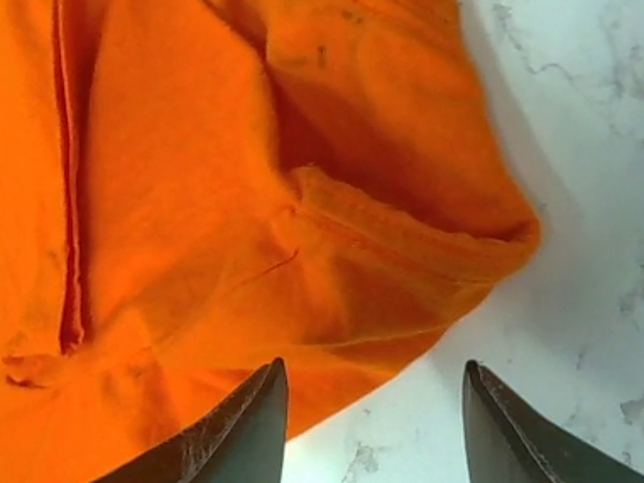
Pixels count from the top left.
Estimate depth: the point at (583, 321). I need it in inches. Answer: 5.8 inches.
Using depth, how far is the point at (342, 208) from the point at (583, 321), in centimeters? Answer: 6.3 centimeters.
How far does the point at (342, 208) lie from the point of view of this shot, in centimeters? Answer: 15.8 centimeters.
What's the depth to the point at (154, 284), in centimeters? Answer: 22.7 centimeters.
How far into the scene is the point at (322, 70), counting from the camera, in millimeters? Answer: 180 millimeters.
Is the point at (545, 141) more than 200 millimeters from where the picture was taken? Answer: No.
